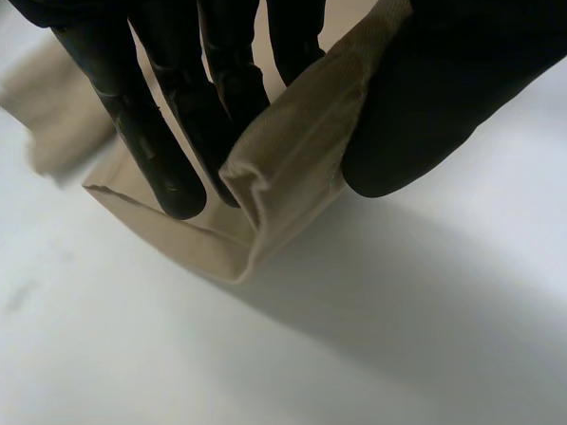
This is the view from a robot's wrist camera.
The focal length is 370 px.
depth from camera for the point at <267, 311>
22.5 centimeters
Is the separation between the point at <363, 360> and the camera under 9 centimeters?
no
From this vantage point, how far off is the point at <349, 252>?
22.5 centimeters
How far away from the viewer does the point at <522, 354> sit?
18.6 centimeters
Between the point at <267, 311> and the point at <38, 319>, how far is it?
17.0 centimeters
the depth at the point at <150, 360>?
23.3 centimeters
